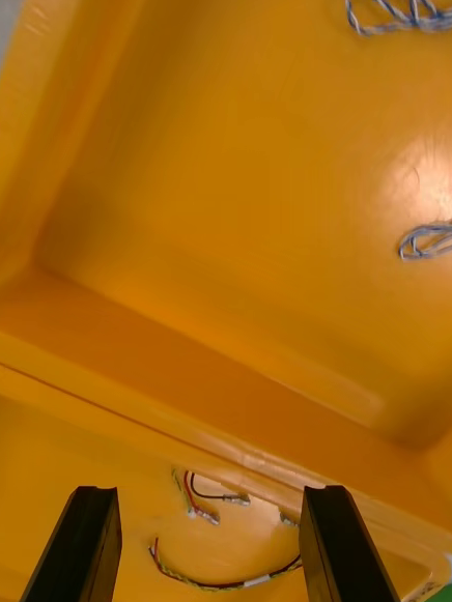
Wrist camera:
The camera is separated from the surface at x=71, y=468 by 289 millimetres.
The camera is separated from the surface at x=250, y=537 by 327 millimetres.
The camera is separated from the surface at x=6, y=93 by 134 millimetres.
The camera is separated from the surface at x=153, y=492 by 302 millimetres.
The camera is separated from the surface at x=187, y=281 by 236 millimetres.
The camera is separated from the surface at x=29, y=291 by 204 millimetres.
